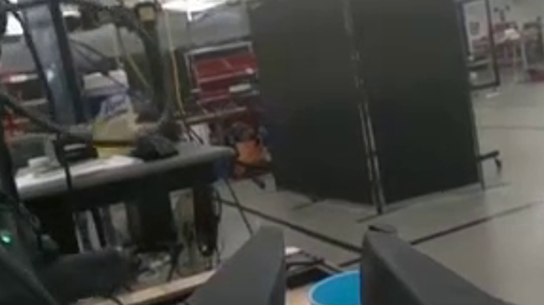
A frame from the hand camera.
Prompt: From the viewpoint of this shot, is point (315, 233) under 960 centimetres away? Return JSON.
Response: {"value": true}

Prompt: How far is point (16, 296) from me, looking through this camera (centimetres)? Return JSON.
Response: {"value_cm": 38.0}

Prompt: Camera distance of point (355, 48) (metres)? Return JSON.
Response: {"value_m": 4.111}

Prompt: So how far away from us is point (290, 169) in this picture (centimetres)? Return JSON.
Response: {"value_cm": 500.8}

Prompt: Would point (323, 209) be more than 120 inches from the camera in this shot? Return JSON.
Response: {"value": true}

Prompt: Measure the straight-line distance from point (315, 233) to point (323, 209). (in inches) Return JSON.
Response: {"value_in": 21.6}

